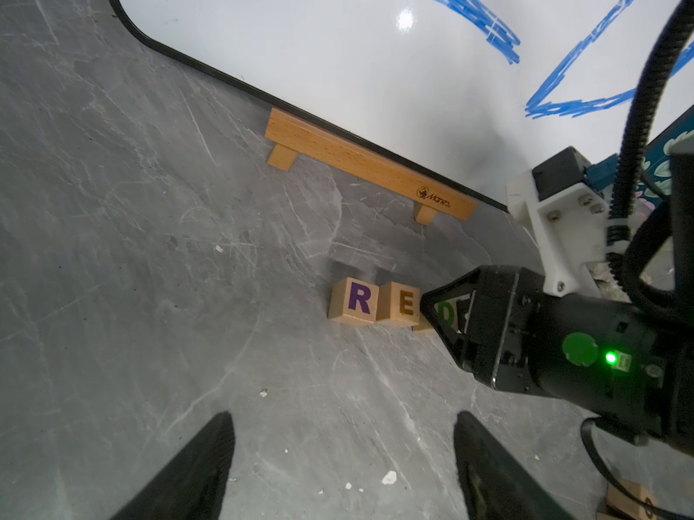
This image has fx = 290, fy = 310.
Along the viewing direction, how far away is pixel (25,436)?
about 15.4 cm
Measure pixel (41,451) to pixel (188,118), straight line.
about 22.1 cm
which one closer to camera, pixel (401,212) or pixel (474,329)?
pixel (474,329)
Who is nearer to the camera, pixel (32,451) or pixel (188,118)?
pixel (32,451)
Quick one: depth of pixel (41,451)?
about 15.4 cm
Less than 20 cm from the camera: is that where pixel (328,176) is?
no
